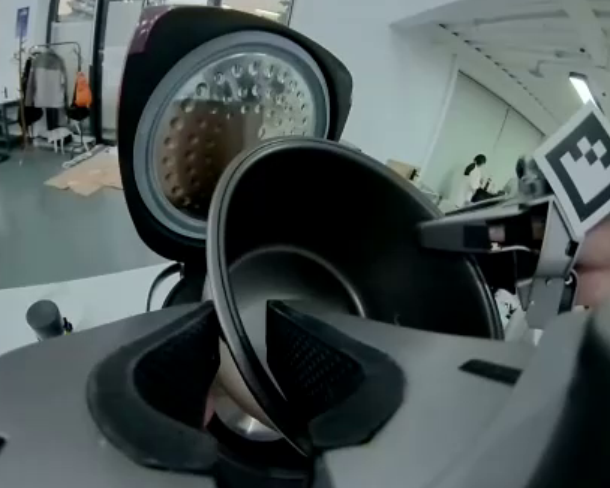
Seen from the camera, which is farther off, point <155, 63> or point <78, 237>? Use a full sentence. Of the pair point <155, 63> and point <78, 237>, the one farther out is point <78, 237>.
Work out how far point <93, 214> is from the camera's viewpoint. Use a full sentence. From where the picture was taken, point <93, 214> is about 1307 millimetres away.
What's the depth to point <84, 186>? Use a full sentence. Point <84, 186> lies at roughly 1463 millimetres from the camera.
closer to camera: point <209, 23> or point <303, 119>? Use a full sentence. Checking point <209, 23> against point <303, 119>, the one with less depth is point <209, 23>.
